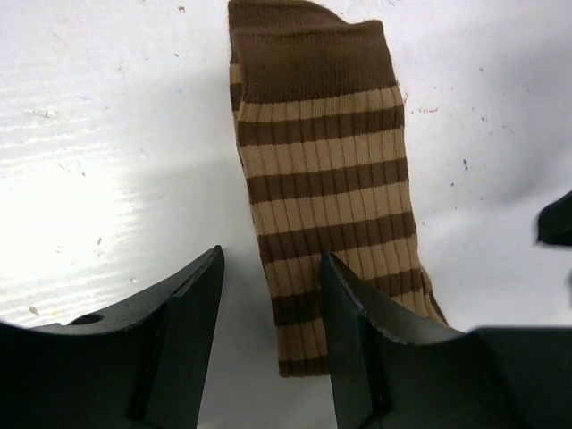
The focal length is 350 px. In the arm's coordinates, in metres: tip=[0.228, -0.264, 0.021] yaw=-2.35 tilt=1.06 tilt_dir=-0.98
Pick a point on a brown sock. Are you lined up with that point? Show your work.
Brown sock: pixel (320, 111)
Spot straight below the gripper: (266, 258)
Gap right in the picture: about 0.023 m
Gap up in the picture: about 0.069 m
Picture right, in the arm's axes = (cos(yaw), sin(yaw)) = (cos(-2.35), sin(-2.35)) = (-0.703, -0.711)
Picture up, in the arm's axes = (-sin(yaw), cos(yaw)) = (0.711, -0.703)
Move = gap right * picture right + gap up * picture up = 0.023 * (-0.703, -0.711) + 0.069 * (0.711, -0.703) = (0.033, -0.065) m
Goal = tip + move = (0.228, -0.264) + (0.033, -0.065) = (0.261, -0.329) m
Length of the move = sqrt(0.033^2 + (-0.065)^2) = 0.073 m
Lined up (within 0.02 m)? 0.073 >= 0.02, so no
